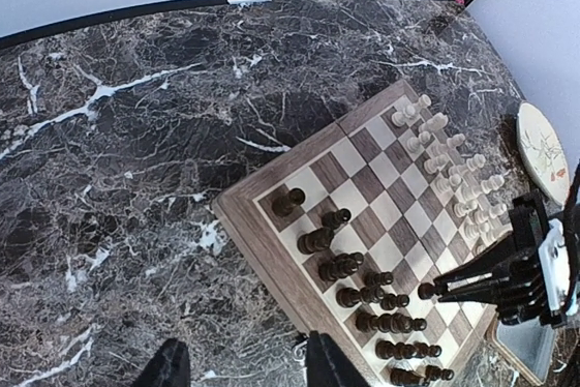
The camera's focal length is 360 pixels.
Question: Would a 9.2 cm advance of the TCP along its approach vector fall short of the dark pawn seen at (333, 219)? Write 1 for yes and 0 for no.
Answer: 1

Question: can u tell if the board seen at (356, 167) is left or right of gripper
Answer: Right

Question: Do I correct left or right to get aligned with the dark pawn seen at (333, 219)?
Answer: Right

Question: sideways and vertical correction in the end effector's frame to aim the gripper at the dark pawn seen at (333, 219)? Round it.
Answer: Right: 3 in, down: 3 in

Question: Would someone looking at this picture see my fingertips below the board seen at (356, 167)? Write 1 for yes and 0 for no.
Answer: 1

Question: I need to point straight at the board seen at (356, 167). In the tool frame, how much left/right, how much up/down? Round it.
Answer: Right: 4 in, down: 2 in

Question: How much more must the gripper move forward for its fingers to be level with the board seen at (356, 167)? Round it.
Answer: 9 in

